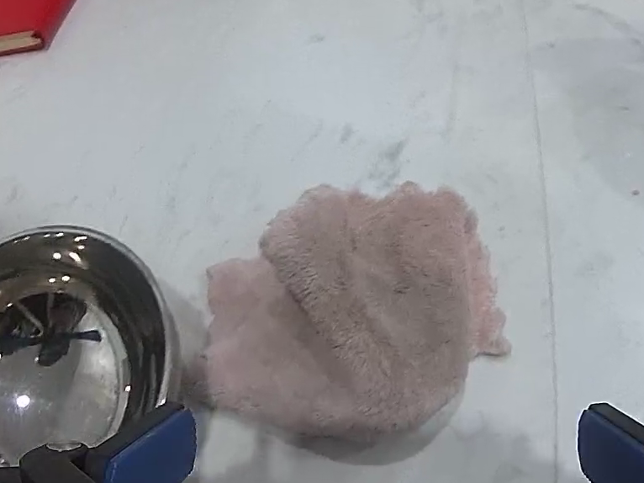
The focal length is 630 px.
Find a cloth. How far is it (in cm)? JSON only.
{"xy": [356, 324], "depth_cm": 23.2}
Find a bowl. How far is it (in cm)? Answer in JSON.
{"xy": [62, 324], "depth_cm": 22.7}
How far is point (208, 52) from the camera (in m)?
0.391
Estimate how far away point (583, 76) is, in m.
0.373
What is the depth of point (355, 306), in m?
0.235
